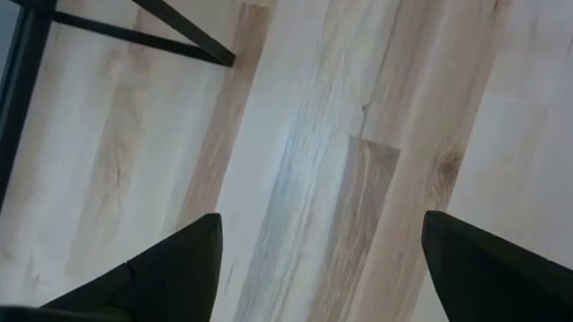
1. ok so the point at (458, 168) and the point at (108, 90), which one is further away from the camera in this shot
The point at (108, 90)
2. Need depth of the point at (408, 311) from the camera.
~290 millimeters
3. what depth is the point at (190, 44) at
~345 millimeters
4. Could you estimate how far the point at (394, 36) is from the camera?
~301 millimeters
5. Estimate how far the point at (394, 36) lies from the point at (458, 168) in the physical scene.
~111 millimeters
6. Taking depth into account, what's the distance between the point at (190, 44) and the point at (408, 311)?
~282 millimeters
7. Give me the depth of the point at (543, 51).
~273 millimeters
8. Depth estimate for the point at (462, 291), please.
~86 millimeters
